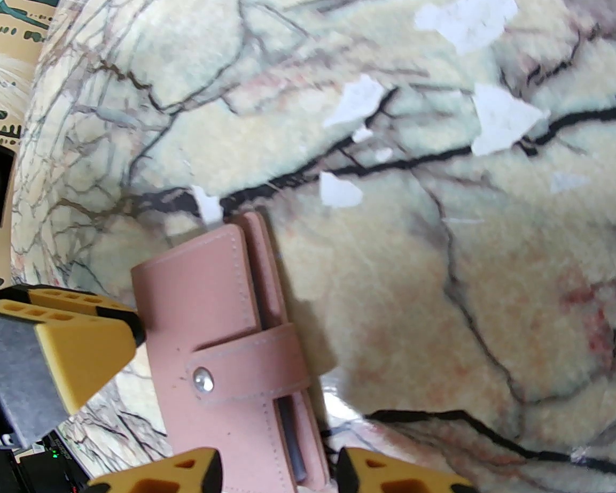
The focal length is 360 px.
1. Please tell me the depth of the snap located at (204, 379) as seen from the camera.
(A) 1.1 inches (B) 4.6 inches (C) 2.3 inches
(B)
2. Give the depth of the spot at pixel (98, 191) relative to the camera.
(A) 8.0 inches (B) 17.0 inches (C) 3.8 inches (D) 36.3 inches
(A)
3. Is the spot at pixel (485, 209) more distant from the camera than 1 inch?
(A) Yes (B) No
(A)
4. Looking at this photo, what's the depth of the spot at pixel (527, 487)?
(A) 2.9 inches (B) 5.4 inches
(A)
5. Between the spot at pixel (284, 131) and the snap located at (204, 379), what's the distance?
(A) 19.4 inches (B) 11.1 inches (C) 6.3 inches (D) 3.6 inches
(D)
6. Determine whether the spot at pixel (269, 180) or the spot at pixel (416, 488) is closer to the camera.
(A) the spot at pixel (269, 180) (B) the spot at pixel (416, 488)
(B)
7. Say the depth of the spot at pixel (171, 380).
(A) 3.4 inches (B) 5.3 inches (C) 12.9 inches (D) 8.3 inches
(B)
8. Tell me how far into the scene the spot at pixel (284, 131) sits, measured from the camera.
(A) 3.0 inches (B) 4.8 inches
(B)
